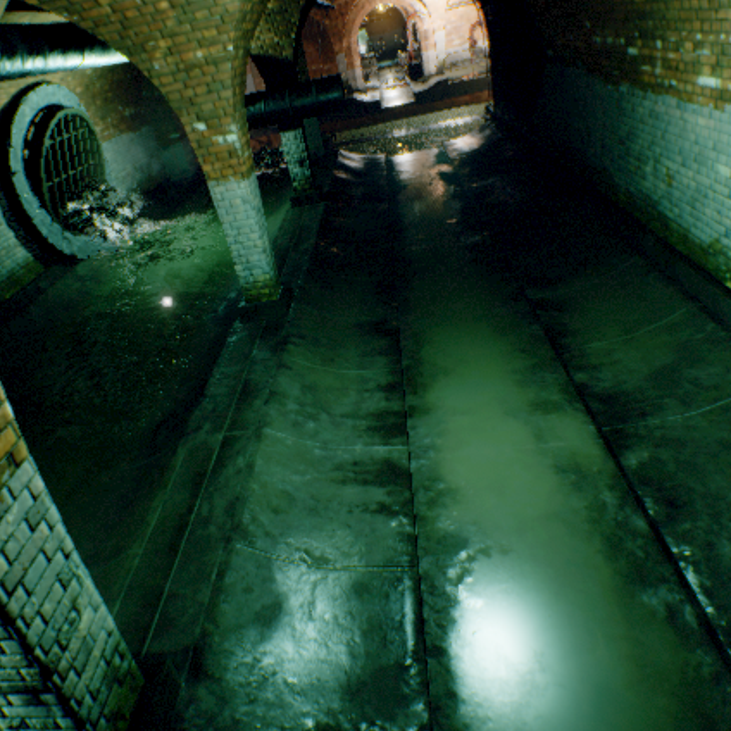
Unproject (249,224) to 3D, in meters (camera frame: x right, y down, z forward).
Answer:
(-1.42, -1.71, 6.37)

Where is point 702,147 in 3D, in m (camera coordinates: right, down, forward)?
(3.17, -2.10, 5.35)

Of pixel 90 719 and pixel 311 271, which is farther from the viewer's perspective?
pixel 311 271

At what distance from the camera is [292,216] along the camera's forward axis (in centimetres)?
1069

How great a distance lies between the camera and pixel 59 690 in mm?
2423

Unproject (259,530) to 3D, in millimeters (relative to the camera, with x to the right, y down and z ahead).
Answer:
(-822, 1210, 4274)

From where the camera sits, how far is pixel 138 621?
12.1ft

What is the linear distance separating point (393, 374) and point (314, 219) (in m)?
5.15

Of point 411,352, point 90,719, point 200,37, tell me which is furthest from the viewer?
point 411,352

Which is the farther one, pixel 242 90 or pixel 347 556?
pixel 242 90

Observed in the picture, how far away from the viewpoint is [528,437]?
5.28 metres

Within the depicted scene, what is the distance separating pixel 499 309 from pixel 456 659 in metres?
4.49

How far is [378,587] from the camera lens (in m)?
4.07

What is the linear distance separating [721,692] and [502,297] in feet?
16.0

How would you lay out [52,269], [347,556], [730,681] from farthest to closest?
[52,269]
[347,556]
[730,681]

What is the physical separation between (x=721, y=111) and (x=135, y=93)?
13761 mm

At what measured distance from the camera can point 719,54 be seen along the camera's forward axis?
472cm

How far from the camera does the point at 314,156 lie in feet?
49.4

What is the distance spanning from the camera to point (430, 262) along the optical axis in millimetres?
8840

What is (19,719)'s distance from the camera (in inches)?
101

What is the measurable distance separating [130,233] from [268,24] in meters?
5.83

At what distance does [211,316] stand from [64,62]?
3.98m

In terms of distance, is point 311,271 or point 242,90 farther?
point 311,271
